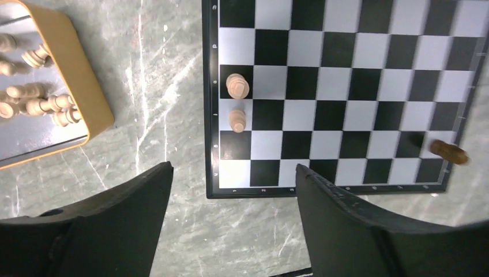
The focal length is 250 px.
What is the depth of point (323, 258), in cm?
9.6
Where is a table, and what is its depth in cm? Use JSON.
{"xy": [168, 104], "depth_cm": 25.3}
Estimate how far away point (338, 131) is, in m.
0.26
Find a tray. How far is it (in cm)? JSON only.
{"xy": [87, 86], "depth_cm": 21.8}
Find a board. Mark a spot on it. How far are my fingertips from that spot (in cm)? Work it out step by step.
Where the fingertips would meet: pixel (233, 169), depth ≈ 14.9 cm
Board: pixel (357, 86), depth ≈ 24.5 cm
Ahead = object depth − fingertip depth = 24.5 − 14.9 = 9.6 cm
Right of the fingertips ≈ 11.9 cm
Down from the fingertips ≈ -7.0 cm
Straight-line distance = √(ahead² + right² + down²) = √(9.6² + 11.9² + (-7.0)²) = 16.8 cm
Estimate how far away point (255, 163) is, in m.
0.26
